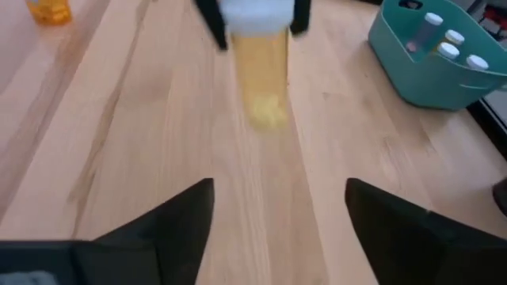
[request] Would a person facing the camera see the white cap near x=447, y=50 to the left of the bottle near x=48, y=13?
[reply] Yes.
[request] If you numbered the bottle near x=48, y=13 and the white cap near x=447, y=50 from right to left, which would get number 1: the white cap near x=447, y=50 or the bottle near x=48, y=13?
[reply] The white cap.
